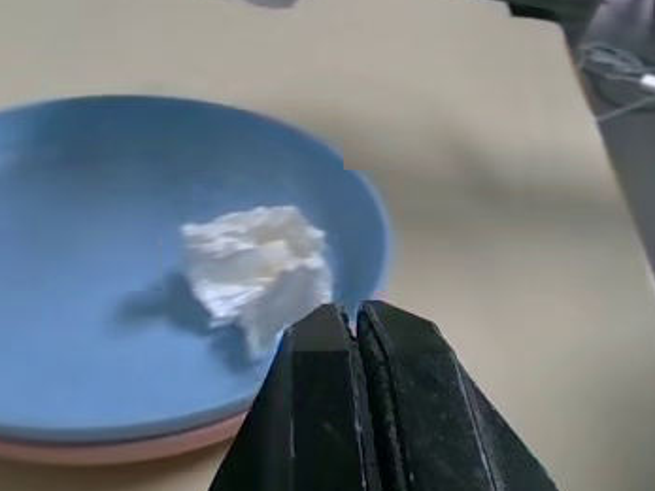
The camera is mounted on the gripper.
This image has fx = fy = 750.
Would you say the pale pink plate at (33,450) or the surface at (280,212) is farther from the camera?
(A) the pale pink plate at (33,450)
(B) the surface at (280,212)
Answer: (B) the surface at (280,212)
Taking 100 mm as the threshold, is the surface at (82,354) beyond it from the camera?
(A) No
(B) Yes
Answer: (B) Yes
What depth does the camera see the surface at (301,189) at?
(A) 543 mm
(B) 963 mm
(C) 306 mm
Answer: (C) 306 mm
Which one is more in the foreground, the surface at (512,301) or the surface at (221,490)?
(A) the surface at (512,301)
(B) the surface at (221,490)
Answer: (B) the surface at (221,490)
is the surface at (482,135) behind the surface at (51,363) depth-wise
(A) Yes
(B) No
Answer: (A) Yes
